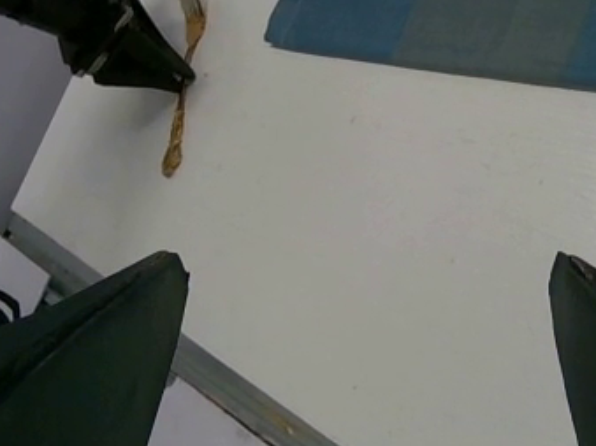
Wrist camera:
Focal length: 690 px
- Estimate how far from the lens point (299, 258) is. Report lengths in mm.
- 508 millimetres
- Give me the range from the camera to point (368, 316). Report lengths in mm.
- 451 millimetres
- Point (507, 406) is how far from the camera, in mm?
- 369 millimetres
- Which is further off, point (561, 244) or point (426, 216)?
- point (426, 216)
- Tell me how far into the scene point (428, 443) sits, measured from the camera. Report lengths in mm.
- 397 millimetres
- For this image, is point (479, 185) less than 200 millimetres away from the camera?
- nope
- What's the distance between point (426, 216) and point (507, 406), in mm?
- 131 millimetres
